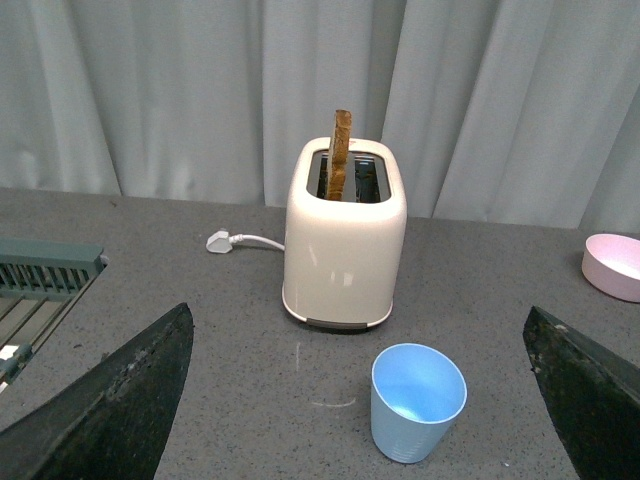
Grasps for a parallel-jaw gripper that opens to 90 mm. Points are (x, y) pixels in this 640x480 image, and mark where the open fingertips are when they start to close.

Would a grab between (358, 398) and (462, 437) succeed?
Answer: Yes

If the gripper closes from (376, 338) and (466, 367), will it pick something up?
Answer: No

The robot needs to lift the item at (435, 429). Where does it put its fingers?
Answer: [[363, 384], [462, 424]]

